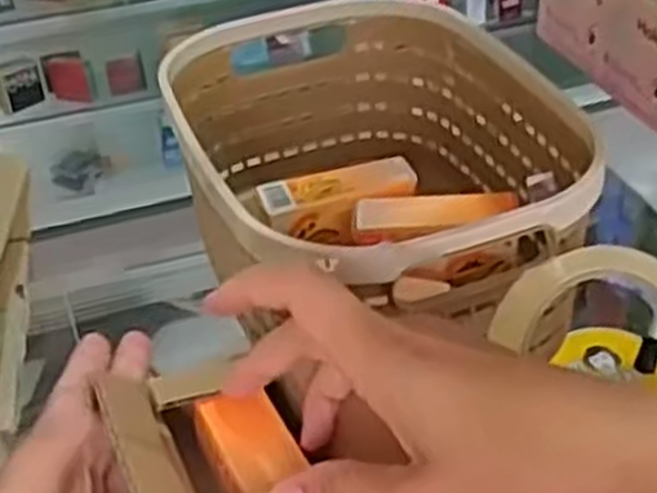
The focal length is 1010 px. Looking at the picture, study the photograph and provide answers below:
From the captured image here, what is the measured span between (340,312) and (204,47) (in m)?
0.24

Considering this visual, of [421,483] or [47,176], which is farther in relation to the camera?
[47,176]

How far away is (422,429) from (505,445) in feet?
0.08

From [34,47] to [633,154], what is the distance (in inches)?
59.90

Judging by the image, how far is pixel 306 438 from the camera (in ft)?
1.14

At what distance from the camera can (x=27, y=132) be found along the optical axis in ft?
6.27

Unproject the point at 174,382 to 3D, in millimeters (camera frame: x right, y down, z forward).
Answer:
(-56, 49, 364)

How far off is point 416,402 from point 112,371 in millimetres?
136

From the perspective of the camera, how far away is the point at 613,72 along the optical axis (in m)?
0.46

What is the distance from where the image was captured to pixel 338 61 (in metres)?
0.56

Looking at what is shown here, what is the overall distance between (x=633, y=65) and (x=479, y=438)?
0.23 meters

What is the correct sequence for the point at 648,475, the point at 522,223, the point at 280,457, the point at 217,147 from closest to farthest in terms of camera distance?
the point at 648,475, the point at 280,457, the point at 522,223, the point at 217,147

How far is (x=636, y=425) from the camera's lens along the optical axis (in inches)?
10.26

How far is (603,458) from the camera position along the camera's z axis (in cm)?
26.0

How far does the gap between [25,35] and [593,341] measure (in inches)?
57.11

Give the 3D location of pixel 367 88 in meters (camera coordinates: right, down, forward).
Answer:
(0.022, -0.087, 0.563)

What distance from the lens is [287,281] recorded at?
0.31m

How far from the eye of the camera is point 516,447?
270 mm

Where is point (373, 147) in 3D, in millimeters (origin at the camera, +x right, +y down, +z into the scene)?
(26, -56, 579)

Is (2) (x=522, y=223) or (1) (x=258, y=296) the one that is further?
(2) (x=522, y=223)

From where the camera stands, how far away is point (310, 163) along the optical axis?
577 mm

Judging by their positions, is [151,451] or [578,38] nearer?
[151,451]

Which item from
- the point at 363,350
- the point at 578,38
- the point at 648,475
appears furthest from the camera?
the point at 578,38
